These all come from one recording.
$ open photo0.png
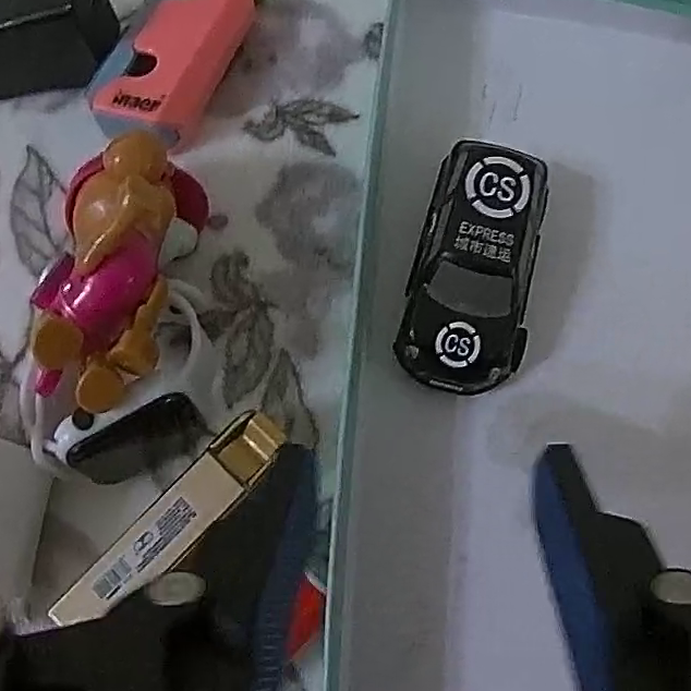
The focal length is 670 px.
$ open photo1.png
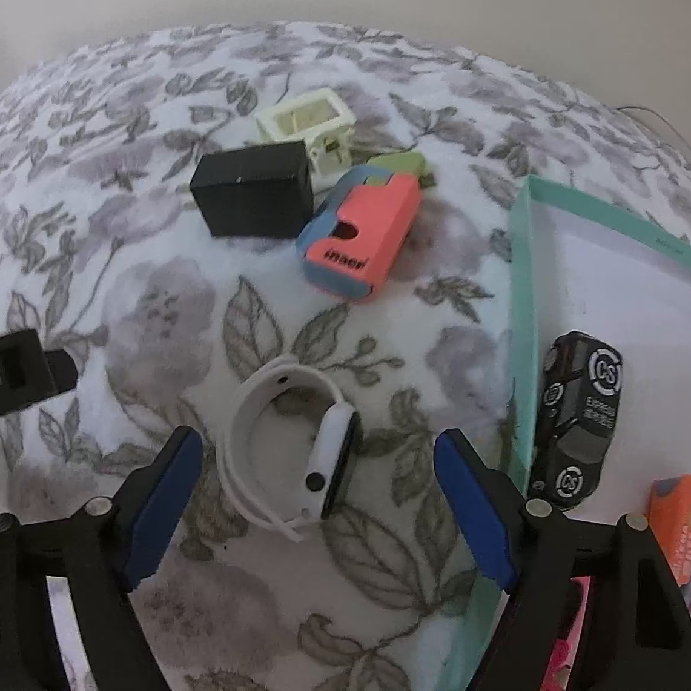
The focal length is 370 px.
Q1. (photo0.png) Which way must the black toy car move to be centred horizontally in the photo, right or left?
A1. left

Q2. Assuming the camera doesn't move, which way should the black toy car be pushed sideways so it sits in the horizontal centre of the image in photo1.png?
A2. left

